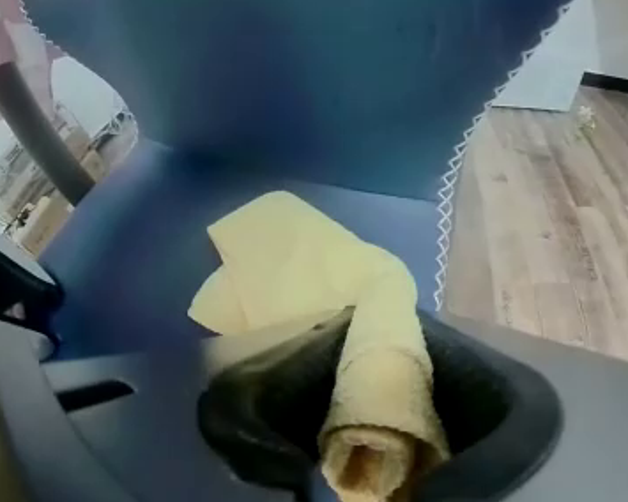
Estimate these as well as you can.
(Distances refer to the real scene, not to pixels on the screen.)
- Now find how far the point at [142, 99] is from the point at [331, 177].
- 22.6 centimetres
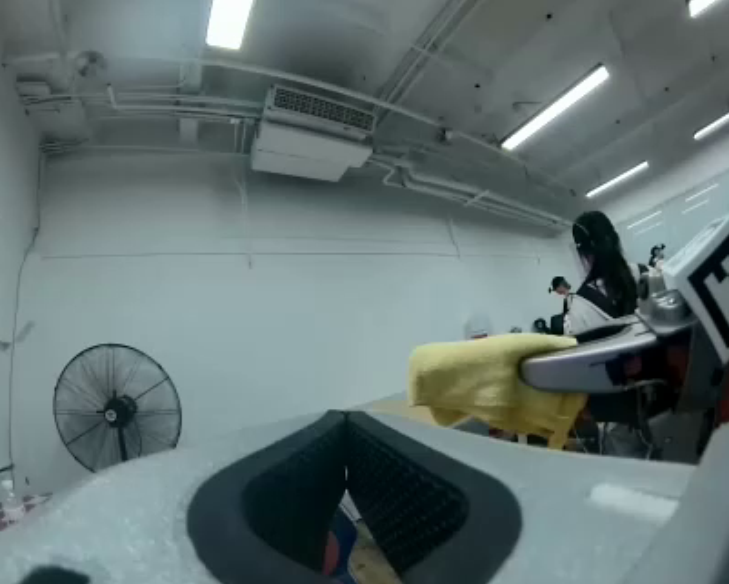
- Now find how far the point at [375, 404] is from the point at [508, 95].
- 358.6 centimetres
